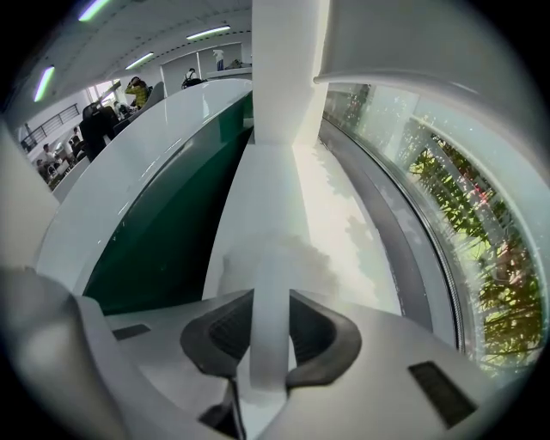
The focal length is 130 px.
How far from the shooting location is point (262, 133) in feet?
1.07

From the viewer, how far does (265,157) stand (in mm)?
310

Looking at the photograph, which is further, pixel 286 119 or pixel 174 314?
pixel 286 119

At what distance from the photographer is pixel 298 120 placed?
299 mm

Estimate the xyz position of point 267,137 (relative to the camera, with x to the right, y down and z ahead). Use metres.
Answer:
(-0.027, -0.250, 0.335)

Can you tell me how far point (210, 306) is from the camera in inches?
2.64

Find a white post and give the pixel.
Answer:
[288, 68]

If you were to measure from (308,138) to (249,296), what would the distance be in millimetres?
409

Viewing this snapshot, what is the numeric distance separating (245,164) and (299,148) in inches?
6.82

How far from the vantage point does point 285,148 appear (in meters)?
0.34

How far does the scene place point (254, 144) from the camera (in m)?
0.35

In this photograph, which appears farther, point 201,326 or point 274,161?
point 274,161

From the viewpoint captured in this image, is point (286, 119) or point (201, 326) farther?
point (286, 119)

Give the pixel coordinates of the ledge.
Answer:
(288, 193)

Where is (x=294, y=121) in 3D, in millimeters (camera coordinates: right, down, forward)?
(47, -278, 301)

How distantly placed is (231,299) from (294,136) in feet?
1.33

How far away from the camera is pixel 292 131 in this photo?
1.056 feet

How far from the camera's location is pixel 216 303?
2.81 inches

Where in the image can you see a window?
[437, 205]
